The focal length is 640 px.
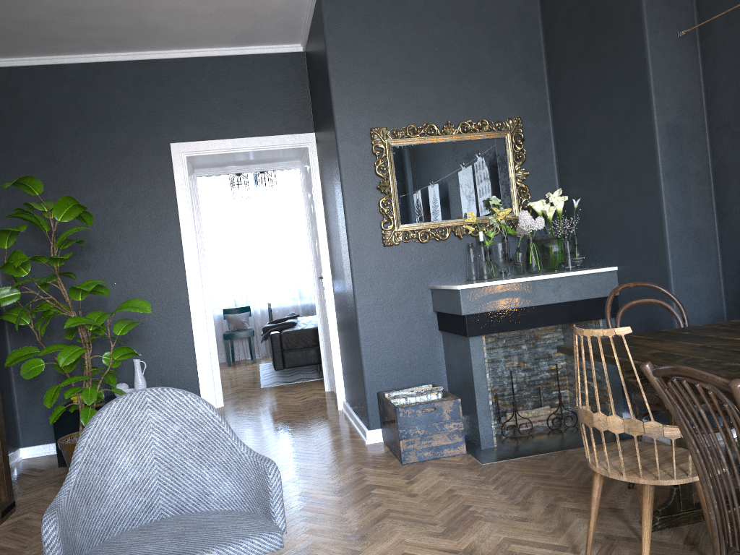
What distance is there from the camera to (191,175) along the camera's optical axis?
19.5 feet

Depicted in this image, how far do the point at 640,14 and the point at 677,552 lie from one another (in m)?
2.61

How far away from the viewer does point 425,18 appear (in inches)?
167

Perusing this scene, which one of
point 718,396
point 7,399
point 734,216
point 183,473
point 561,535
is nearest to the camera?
point 718,396

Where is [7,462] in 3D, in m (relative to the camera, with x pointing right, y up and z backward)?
(-2.01, -0.97, -3.55)

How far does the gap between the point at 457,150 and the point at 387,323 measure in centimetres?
124

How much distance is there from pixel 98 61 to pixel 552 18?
11.0 ft

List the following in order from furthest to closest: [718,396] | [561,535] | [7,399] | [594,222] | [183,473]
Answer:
[7,399], [594,222], [561,535], [183,473], [718,396]

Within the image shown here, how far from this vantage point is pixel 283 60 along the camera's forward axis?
519 centimetres

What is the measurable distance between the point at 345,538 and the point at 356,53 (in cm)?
295

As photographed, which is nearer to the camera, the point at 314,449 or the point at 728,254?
the point at 728,254

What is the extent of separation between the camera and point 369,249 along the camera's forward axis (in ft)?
13.7

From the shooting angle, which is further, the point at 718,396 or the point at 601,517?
the point at 601,517

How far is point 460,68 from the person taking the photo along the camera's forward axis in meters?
4.27

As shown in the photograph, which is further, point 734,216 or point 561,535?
point 734,216

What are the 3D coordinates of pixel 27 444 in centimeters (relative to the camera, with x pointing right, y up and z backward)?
(-260, -119, -486)

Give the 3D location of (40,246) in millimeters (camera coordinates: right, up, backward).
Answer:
(-2502, 317, -4870)

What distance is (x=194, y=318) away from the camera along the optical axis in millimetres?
5038

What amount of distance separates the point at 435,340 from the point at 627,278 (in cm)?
125

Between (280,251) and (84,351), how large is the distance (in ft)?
19.6

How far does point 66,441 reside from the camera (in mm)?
3940

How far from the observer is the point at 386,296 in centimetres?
419

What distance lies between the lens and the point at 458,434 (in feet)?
12.0
